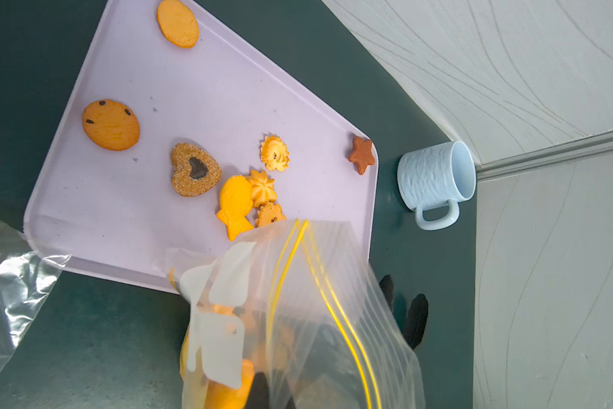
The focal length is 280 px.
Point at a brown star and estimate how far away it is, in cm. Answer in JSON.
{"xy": [362, 157], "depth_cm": 40.2}
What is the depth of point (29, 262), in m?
0.197
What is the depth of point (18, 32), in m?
0.208
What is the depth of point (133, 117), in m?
0.242
